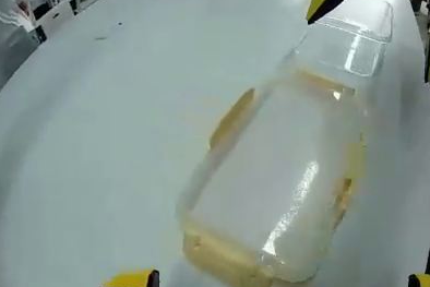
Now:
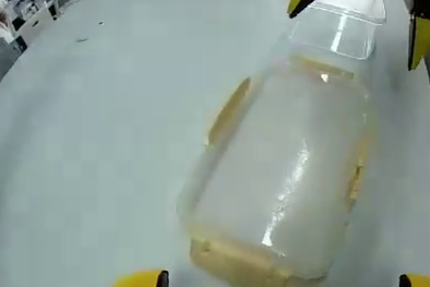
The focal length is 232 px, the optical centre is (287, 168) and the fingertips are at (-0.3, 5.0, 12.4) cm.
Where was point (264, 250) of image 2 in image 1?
[249, 249]
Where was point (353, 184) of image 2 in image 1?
[342, 196]
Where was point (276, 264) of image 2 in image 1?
[260, 264]
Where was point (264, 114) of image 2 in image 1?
[265, 124]
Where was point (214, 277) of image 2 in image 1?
[205, 272]
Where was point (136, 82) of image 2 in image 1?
[149, 84]
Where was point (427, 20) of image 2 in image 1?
out of view
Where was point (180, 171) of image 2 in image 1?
[181, 172]
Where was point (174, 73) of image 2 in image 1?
[184, 79]
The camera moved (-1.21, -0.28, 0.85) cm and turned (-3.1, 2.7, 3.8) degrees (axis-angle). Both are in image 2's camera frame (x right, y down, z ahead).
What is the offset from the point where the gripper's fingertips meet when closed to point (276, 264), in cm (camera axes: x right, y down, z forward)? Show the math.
Match in image 1: (260, 264)
Lens distortion: too large to triangulate
Depth by eye: about 13.7 cm
Right of the camera: about -0.7 cm
Down from the camera: about 6.1 cm
Offset = (right, down, depth) - fingertips = (-0.7, 6.1, 13.7) - (-0.3, 5.0, 12.4) = (-0.4, 1.1, 1.3) cm
Between the fingers? maybe
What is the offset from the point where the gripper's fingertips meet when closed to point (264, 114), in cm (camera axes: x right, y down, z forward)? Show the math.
Match in image 1: (265, 124)
Lens distortion: small
Corrected for the turn = (265, 124) rotated by (3.1, -2.7, -3.8) degrees = (250, 113)
Disparity in x = 250 - 264 = -14 px
Pixels from centre = 250 - 287 = -37 px
Depth = (focal length * move right - pixels from centre * move ahead) / disparity = (232 * (-1.21) - (-37) * 0.85) / (-14) = (-280.72 - (-31.45)) / (-14) = -249.27 / (-14) = 17.8 cm
Right of the camera = (x - centre x) * depth / focal length = (264 - 287) * 17.8 / 232 = -1.8 cm
Down from the camera = (y - centre y) * depth / focal length = (114 - 168) * 17.8 / 232 = -4.1 cm
Offset = (right, down, depth) - fingertips = (-1.8, -4.1, 17.8) - (-0.3, 5.0, 12.4) = (-1.5, -9.1, 5.4) cm
Between the fingers? no
